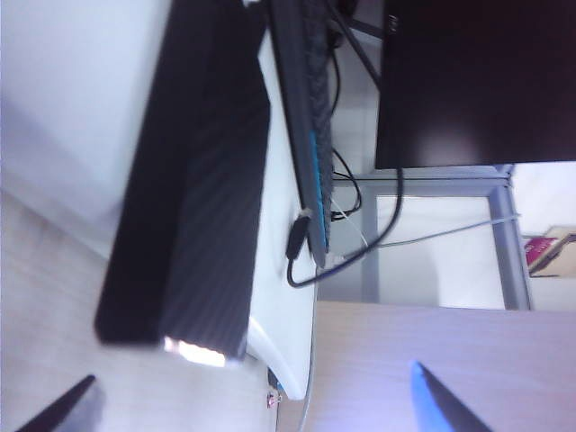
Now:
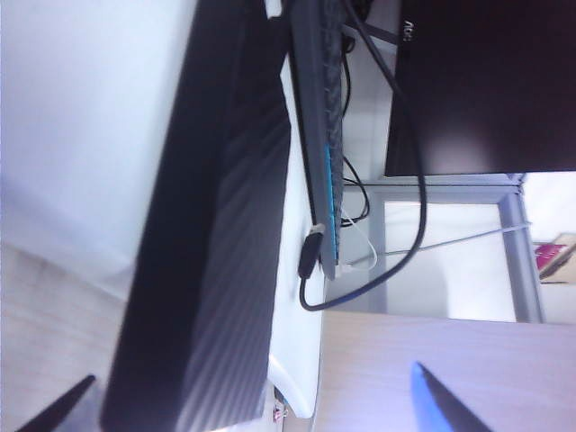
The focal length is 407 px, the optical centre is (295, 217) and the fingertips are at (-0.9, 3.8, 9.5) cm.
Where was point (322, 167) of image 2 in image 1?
[308, 153]
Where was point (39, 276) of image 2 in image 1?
[40, 236]
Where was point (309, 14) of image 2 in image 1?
[289, 3]
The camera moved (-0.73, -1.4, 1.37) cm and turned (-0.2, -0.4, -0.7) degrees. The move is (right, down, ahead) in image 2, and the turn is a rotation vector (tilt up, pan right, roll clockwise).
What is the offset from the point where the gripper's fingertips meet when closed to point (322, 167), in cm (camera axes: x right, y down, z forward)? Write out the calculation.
Same point in image 1: (308, 153)
Lens distortion: small
Corrected for the turn = (308, 153) rotated by (0.2, 0.4, 0.7) degrees = (312, 152)
Disparity in y = 152 - 167 = -15 px
Pixels from centre = 152 - 217 = -65 px
Depth = (focal length × move down - pixels from centre × move ahead) / disparity = (407 × (-1.4) - (-65) × 1.37) / (-15) = (-569.8 - (-89.05)) / (-15) = -480.75 / (-15) = 32.0 cm
Right of the camera = (x - centre x) × depth / focal length = (322 - 295) × 32.0 / 407 = 2.1 cm
Down from the camera = (y - centre y) × depth / focal length = (167 - 217) × 32.0 / 407 = -3.9 cm
From the fingertips = (right, down, depth) - fingertips = (2.1, -3.9, 32.0) - (-0.9, 3.8, 9.5) = (3.0, -7.7, 22.5) cm
Is that point where the fingertips would close? no
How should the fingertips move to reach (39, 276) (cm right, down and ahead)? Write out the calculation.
Same point in image 1: (40, 236)
Lens distortion: small
Corrected for the turn = (40, 236) rotated by (0.2, 0.4, 0.7) degrees = (44, 231)
Disparity in y = 231 - 276 = -45 px
Pixels from centre = 231 - 217 = 14 px
Depth = (focal length × move down - pixels from centre × move ahead) / disparity = (407 × (-1.4) - 14 × 1.37) / (-45) = (-569.8 - 19.18) / (-45) = -588.98 / (-45) = 13.1 cm
Right of the camera = (x - centre x) × depth / focal length = (39 - 295) × 13.1 / 407 = -8.2 cm
Down from the camera = (y - centre y) × depth / focal length = (276 - 217) × 13.1 / 407 = 1.9 cm
From the fingertips = (right, down, depth) - fingertips = (-8.2, 1.9, 13.1) - (-0.9, 3.8, 9.5) = (-7.3, -1.9, 3.6) cm
Is that point where the fingertips would close? no
